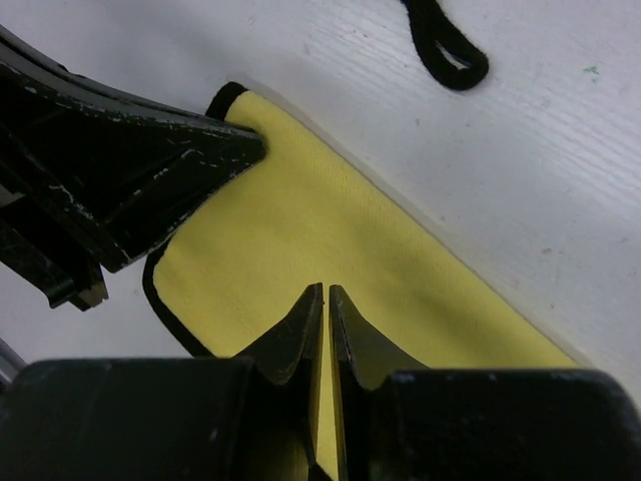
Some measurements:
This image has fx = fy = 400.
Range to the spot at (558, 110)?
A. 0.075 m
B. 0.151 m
B

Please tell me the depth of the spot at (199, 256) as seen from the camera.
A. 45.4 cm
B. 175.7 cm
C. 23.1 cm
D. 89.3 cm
C

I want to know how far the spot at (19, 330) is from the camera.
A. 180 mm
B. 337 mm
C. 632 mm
B

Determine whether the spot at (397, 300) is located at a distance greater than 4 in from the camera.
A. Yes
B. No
A

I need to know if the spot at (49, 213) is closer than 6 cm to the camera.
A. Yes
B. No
B

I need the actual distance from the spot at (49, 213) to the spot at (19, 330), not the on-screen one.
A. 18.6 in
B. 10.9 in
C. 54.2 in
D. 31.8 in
B

